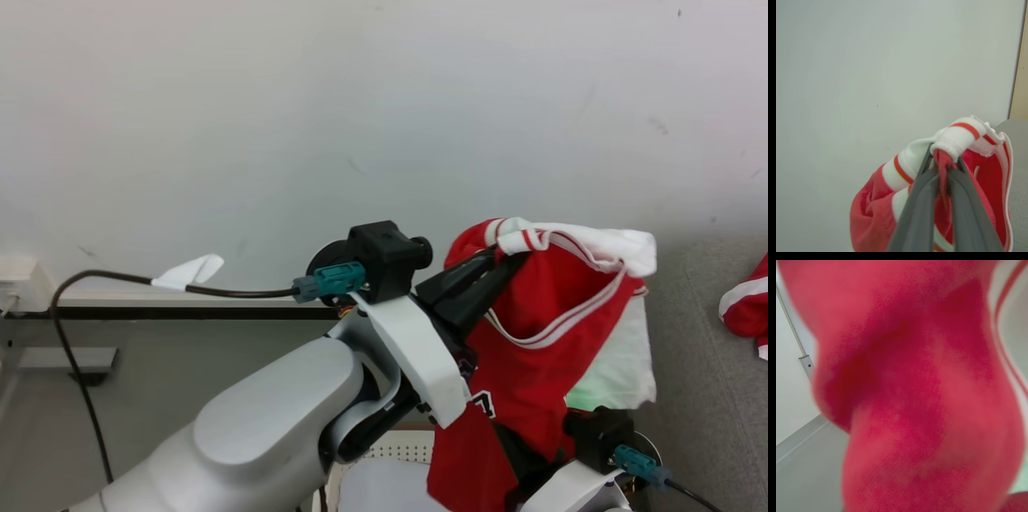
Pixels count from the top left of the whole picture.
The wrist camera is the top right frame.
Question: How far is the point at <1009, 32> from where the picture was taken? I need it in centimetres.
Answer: 118

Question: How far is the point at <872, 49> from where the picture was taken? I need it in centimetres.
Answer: 56

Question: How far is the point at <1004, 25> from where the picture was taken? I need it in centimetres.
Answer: 110

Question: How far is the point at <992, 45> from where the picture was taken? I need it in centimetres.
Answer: 104

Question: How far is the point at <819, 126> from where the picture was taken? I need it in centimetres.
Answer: 51

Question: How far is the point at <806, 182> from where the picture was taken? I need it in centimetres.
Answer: 51

